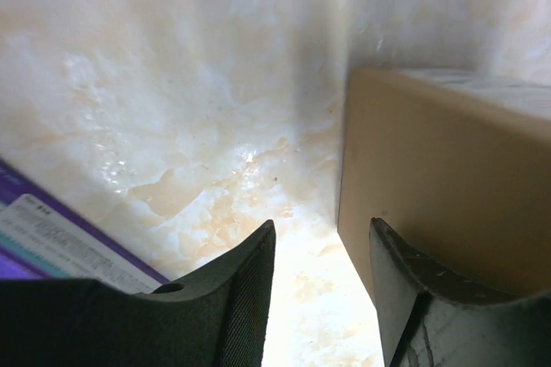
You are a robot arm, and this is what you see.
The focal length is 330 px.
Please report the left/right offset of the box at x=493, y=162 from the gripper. 5 centimeters to the right.
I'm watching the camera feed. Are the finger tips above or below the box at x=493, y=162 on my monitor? The finger tips appear below the box at x=493, y=162 in the image.
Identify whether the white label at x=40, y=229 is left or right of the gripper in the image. Going by the photo, left.
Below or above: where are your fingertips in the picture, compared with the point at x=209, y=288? In the picture, the fingertips are above the point at x=209, y=288.
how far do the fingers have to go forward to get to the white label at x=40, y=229 Estimated 1 centimeter.
